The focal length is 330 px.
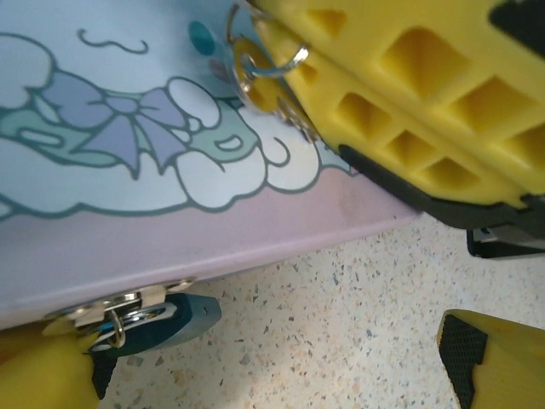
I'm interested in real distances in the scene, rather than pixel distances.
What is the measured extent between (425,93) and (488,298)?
25.8 centimetres

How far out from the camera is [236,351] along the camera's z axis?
125 mm

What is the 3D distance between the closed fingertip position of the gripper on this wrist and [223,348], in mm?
40

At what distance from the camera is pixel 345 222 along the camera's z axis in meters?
0.070

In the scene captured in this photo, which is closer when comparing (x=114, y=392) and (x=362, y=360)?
(x=114, y=392)

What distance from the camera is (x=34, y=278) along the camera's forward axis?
0.037 m

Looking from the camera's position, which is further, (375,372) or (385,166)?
(375,372)

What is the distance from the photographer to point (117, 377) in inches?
3.95

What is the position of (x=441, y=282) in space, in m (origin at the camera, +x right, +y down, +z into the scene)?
(0.113, 0.052, 0.220)

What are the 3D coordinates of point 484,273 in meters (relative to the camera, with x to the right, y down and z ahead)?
(0.167, 0.055, 0.259)

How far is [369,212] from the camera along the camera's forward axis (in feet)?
0.251

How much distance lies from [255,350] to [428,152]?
0.329 ft

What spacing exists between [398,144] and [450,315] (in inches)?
2.01

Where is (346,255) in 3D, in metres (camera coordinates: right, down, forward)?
(0.039, 0.027, 0.177)

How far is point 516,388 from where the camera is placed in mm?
65

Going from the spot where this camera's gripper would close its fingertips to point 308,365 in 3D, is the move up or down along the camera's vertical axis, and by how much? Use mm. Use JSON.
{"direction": "down", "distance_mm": 34}

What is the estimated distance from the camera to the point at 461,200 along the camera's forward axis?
71 millimetres

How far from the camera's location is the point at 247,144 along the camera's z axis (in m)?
0.062

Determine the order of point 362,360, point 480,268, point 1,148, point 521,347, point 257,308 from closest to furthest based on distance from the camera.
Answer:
point 1,148, point 521,347, point 257,308, point 362,360, point 480,268

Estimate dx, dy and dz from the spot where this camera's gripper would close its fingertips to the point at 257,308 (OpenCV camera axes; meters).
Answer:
(-0.007, 0.009, 0.043)

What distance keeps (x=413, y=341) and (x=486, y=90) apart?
0.553 ft

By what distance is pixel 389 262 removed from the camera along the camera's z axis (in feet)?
0.644

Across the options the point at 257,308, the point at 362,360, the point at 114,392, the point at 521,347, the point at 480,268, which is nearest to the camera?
the point at 521,347

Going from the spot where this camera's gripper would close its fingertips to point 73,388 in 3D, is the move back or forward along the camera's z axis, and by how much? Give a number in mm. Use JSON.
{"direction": "back", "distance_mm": 18}

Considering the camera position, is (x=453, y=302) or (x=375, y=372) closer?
(x=375, y=372)

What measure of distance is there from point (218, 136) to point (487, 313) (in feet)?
0.863

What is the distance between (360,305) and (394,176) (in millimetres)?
113
